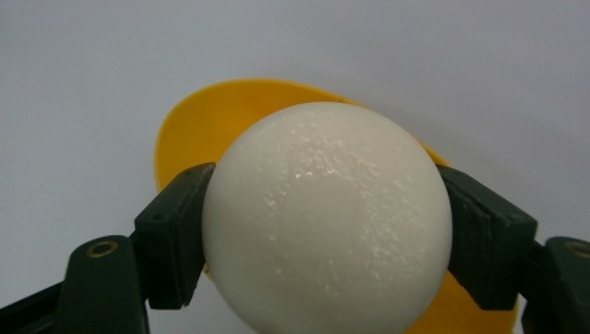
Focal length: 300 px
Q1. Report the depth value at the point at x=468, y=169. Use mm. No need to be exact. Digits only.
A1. 144

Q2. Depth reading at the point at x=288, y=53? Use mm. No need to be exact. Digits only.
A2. 175

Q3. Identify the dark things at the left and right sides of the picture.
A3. gripper fingers

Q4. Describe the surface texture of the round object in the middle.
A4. It is glossy, with many small, uneven bright highlights across its upper part.

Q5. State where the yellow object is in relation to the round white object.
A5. underneath it

